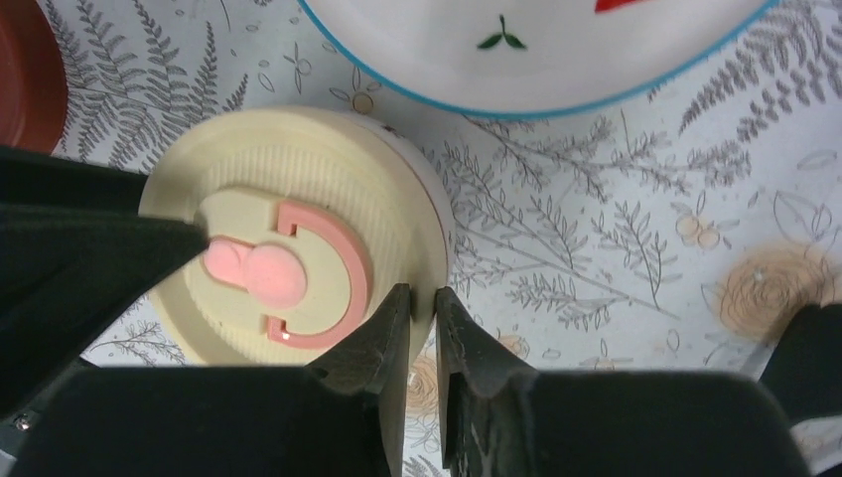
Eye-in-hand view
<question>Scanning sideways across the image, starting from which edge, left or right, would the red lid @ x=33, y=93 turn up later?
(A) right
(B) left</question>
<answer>(A)</answer>
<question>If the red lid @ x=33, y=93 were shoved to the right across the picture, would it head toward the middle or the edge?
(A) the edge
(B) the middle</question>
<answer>(B)</answer>
